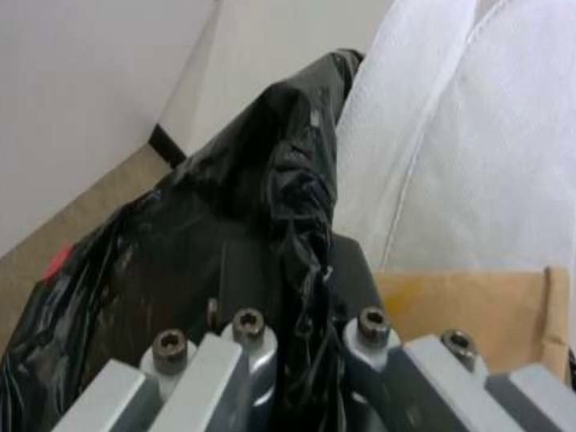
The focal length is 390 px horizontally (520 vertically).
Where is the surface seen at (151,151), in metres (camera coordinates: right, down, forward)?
(-0.364, -0.129, 0.998)

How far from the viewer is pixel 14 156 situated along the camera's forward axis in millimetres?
449

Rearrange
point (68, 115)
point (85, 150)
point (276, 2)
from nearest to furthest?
point (68, 115) < point (85, 150) < point (276, 2)

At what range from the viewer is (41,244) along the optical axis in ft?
2.030

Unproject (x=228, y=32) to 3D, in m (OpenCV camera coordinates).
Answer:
(-0.152, -0.342, 0.963)

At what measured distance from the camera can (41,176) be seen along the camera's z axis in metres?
0.545

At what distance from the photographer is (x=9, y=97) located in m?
0.375

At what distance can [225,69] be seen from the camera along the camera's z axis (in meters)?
0.989

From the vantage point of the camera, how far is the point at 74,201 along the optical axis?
723 millimetres

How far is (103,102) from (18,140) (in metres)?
0.188

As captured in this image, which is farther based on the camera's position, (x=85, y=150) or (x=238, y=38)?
(x=238, y=38)

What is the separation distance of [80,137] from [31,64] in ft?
0.760

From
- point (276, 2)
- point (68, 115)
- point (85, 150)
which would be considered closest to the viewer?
point (68, 115)

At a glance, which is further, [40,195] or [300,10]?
[300,10]

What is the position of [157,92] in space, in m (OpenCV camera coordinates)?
(-0.303, -0.214, 0.873)

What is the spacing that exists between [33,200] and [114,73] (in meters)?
0.194

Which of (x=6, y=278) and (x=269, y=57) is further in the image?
(x=269, y=57)

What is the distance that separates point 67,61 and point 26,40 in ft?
0.296

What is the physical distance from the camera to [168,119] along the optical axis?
1.039 m

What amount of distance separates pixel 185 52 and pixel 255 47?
0.173 m

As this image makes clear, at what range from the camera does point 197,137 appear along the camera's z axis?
1041 millimetres

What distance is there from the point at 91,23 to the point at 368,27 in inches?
26.08

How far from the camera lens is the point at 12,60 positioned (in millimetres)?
349
